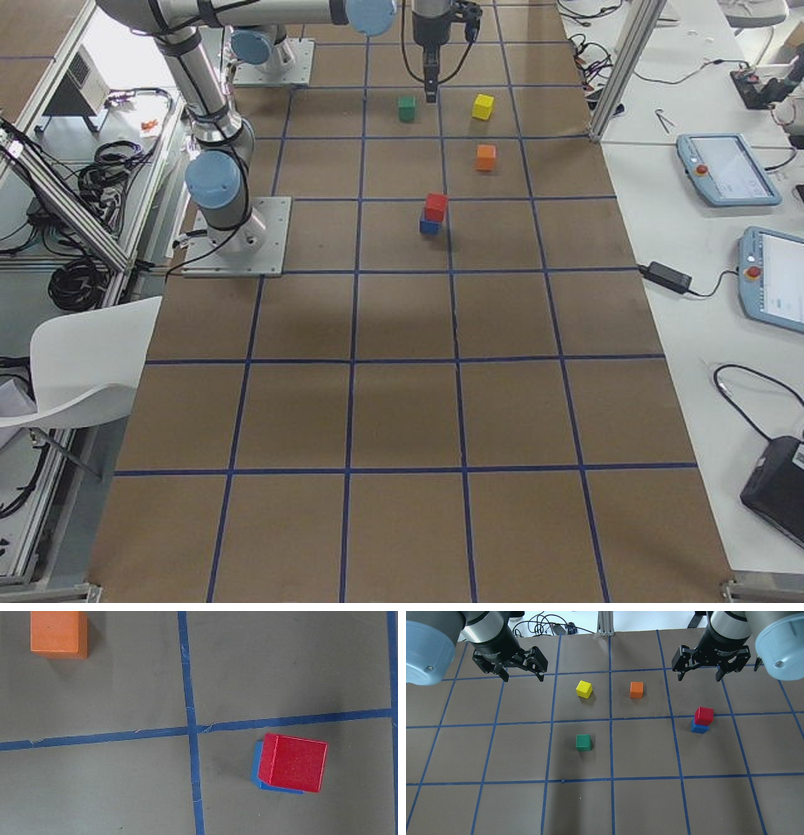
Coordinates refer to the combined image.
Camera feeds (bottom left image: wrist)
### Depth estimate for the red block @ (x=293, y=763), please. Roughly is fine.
38 centimetres.

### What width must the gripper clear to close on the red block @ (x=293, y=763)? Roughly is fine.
6 centimetres

